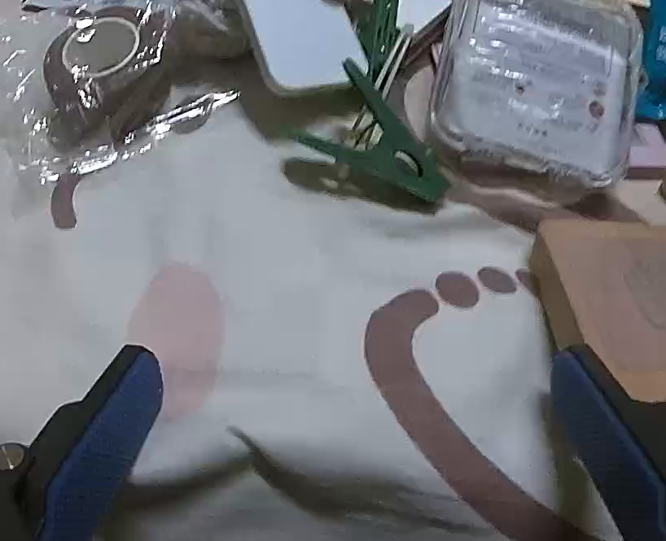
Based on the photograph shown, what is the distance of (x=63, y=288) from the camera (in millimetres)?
131

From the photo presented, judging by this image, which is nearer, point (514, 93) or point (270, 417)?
point (270, 417)

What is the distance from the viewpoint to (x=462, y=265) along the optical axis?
148 millimetres

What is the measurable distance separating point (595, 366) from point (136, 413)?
101 millimetres

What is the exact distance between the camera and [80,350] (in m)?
0.123

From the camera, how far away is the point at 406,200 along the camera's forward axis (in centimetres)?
15.7

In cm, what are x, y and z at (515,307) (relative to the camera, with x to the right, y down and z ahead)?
(5.4, 1.2, 14.3)

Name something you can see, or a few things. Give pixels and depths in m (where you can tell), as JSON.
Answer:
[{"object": "clear plastic box", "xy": [538, 71]}, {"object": "square tan wooden block", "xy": [656, 315], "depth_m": 0.116}]

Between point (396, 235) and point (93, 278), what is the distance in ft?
0.302

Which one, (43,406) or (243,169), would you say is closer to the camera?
(43,406)

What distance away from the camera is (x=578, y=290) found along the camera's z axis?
127 mm

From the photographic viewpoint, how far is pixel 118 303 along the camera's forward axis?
132 mm

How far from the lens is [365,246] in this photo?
15.0 centimetres

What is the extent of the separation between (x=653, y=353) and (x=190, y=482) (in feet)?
0.390

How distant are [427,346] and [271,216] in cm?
6.0

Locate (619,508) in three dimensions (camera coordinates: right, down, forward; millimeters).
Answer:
(53, 47, 76)

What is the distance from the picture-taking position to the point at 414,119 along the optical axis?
17.4cm

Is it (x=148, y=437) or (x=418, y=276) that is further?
(x=418, y=276)
